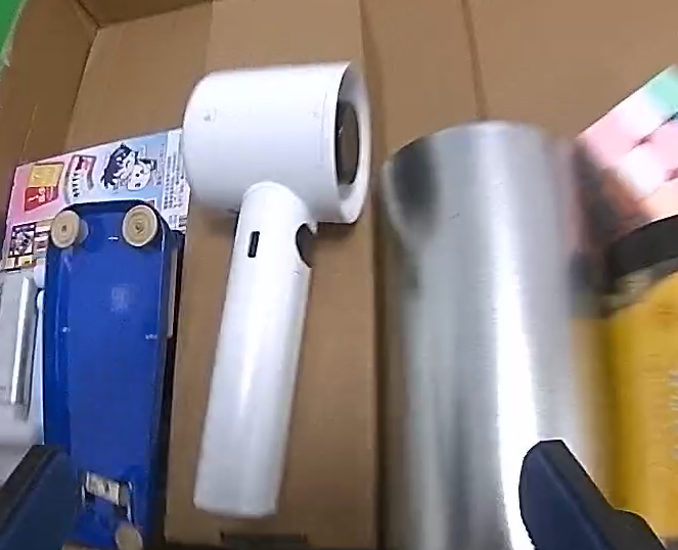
From the viewpoint of this photo, the spot at column 510, row 36 is 37.6 cm away.
The scene depth at the spot at column 295, row 504 is 23.9 cm.
The camera is separated from the spot at column 141, row 396 by 27.5 cm.
Of the spot at column 106, row 278 and the spot at column 438, row 212, the shallower in depth is the spot at column 438, row 212.
The image puts the spot at column 624, row 369 at a depth of 22.9 cm.
The spot at column 505, row 491 appears at a camera distance of 20.6 cm.
A string stretched from the spot at column 141, row 396 to the spot at column 505, row 491 would measure 16.5 cm.
